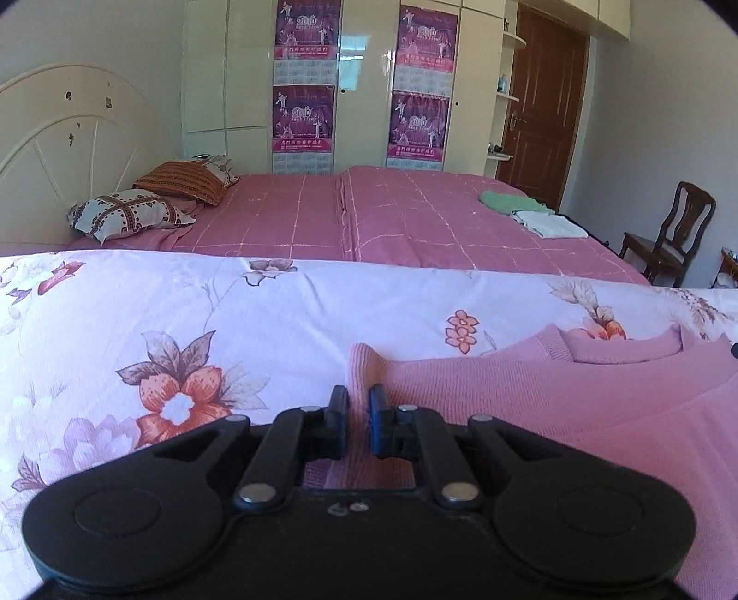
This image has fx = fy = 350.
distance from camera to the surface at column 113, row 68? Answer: 32.4 inches
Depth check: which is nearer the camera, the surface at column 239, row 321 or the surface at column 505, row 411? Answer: the surface at column 505, row 411
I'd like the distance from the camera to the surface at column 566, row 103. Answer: 87.4 inches
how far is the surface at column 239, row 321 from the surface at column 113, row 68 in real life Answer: 58.1 inches
